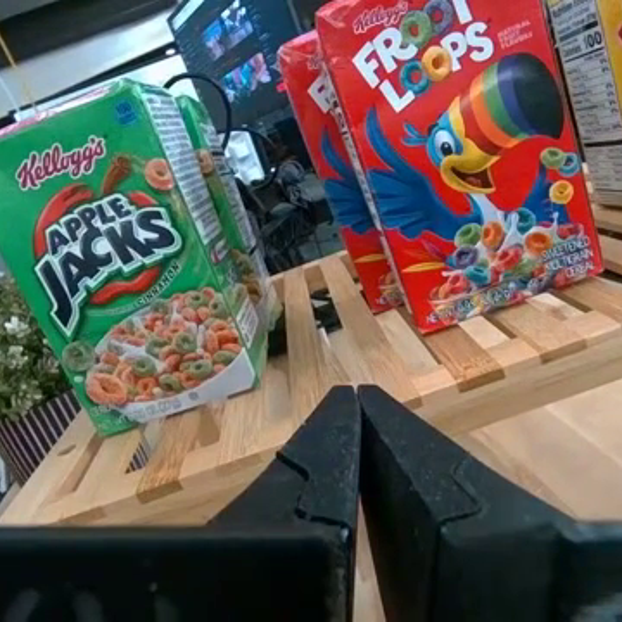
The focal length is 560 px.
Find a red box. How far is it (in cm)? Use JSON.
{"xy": [441, 63], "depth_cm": 19.0}
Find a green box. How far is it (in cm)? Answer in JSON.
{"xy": [83, 180], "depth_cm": 20.0}
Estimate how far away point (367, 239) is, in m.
0.252
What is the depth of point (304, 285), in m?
0.360
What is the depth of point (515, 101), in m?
0.192
